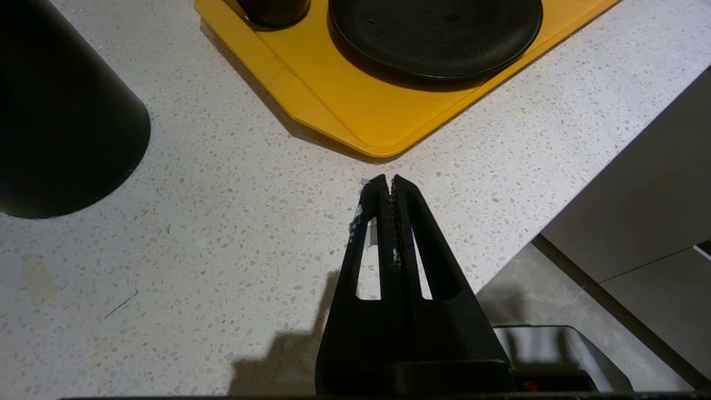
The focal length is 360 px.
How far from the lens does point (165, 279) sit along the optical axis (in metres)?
0.247

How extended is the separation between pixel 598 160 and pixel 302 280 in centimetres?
24.7

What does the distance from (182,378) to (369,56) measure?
277 millimetres

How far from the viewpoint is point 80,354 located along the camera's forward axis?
0.226 meters

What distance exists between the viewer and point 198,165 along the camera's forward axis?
0.289 meters

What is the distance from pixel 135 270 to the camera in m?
0.250

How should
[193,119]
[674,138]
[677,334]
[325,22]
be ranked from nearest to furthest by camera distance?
1. [193,119]
2. [325,22]
3. [674,138]
4. [677,334]

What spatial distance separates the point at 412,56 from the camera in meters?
0.324

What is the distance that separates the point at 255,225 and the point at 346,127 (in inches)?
4.09

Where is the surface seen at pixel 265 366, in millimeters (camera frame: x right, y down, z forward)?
(-55, 100, 221)

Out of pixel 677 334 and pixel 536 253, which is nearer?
pixel 677 334

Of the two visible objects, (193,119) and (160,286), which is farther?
(193,119)

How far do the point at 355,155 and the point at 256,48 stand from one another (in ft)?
0.416

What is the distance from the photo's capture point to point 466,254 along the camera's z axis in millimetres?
251

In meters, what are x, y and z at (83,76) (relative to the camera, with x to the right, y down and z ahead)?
(-0.179, -0.083, 0.237)

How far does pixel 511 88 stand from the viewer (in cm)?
32.0

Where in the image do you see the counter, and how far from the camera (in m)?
(222, 250), 0.255 m

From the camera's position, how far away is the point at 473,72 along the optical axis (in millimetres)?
307
